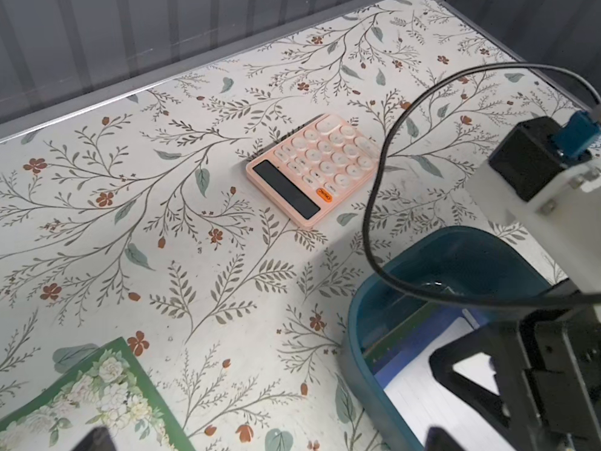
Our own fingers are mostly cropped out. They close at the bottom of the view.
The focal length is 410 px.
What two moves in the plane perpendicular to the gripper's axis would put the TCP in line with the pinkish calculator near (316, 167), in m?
It's 0.05 metres to the right and 0.05 metres down in the gripper's frame.
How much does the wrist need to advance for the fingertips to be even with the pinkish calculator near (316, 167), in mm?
Around 320 millimetres to go.
